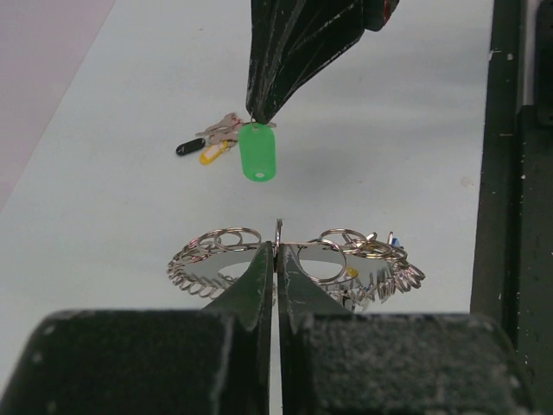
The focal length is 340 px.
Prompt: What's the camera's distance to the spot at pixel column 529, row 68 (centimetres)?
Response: 42.8 centimetres

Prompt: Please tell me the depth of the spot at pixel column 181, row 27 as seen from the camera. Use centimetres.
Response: 62.2 centimetres

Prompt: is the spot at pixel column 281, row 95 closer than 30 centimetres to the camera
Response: yes

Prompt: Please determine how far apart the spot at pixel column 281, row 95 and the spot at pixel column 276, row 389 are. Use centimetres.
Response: 15.0 centimetres

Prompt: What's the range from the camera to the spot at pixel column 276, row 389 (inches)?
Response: 3.9 inches

